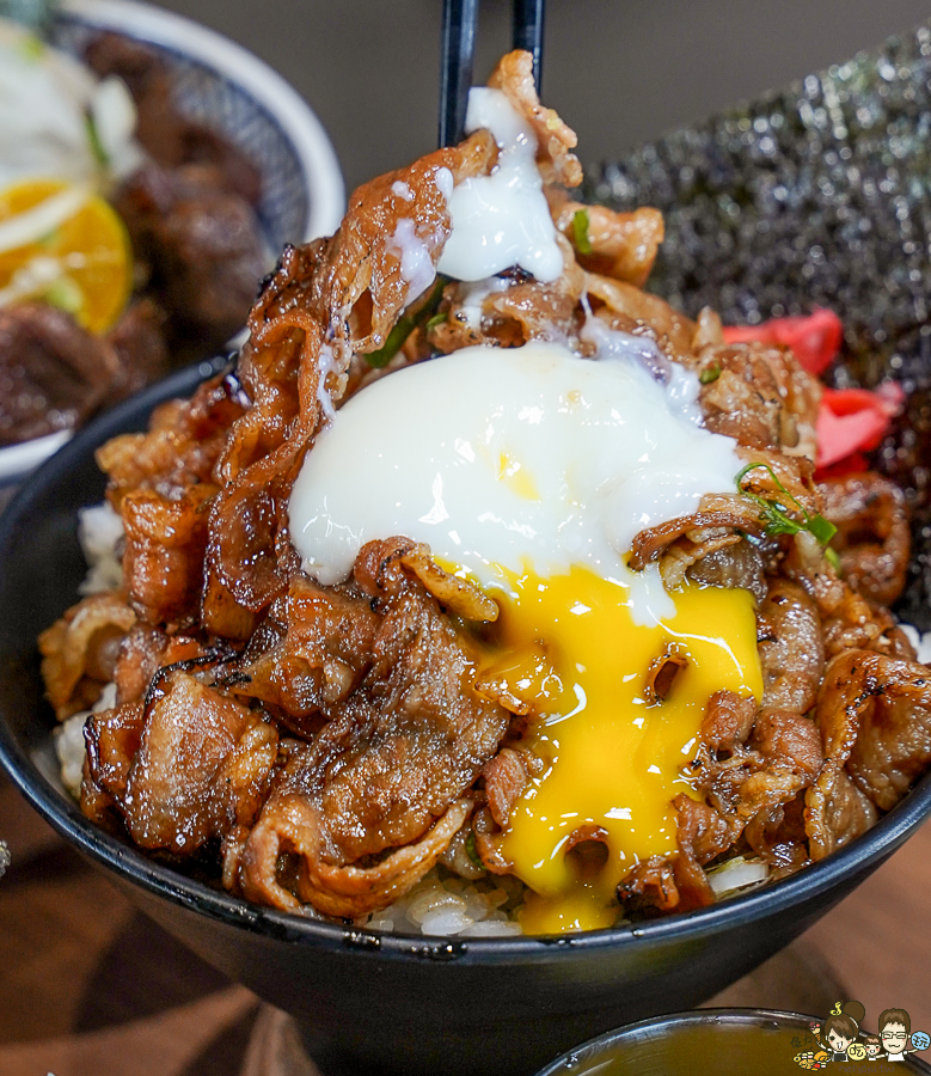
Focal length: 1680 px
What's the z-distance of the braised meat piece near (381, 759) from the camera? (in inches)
9.9 inches
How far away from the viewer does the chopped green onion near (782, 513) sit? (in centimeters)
26.1 centimeters
